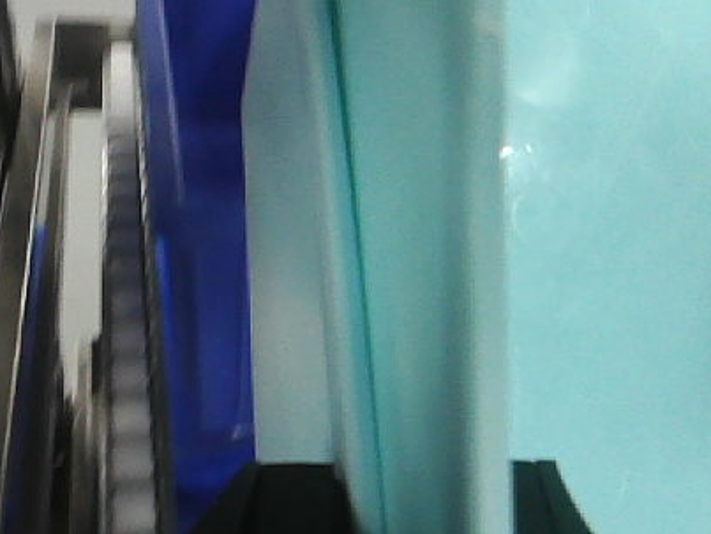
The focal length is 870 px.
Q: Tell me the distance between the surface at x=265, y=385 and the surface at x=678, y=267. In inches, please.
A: 4 inches
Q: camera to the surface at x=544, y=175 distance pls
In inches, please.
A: 8 inches
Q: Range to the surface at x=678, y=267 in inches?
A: 8 inches
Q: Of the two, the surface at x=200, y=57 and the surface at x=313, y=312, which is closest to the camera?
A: the surface at x=313, y=312
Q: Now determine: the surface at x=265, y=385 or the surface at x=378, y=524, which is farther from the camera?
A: the surface at x=265, y=385
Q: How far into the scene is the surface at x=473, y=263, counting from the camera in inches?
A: 3 inches
